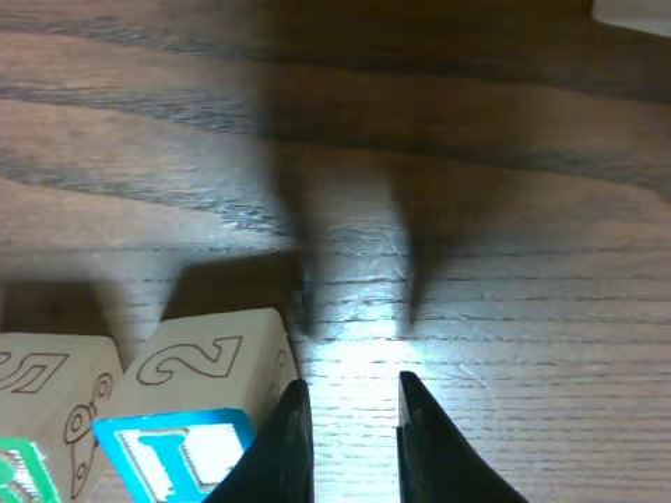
What's the depth to pixel <234, 42> in meters? Answer: 0.079 metres.
What's the depth to pixel <55, 134> in meters? Answer: 0.089 metres.
What's the depth to pixel <455, 362> in meters? Answer: 0.107 metres.
